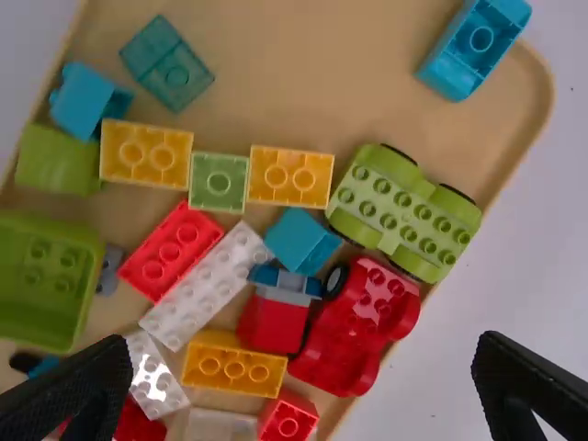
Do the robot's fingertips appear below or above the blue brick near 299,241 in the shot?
Below
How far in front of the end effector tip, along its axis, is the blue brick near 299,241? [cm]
Roughly 12.0 cm
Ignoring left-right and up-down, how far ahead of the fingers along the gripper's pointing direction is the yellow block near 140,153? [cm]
Roughly 12.2 cm
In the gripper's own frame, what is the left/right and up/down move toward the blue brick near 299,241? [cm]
Left 0.2 cm, down 3.2 cm
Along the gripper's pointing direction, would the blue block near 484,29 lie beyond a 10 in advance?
No
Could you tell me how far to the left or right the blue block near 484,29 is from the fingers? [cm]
Right 9.9 cm
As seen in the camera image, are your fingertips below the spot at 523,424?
No
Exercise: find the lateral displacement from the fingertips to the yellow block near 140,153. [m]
Left 0.089 m
